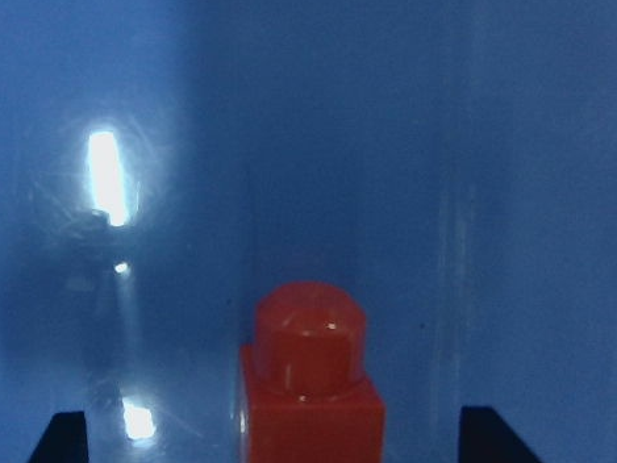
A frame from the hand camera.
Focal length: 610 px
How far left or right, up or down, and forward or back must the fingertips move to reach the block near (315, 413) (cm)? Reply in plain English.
It needs 0.9 cm to the right, 1.2 cm up and 2.0 cm back.

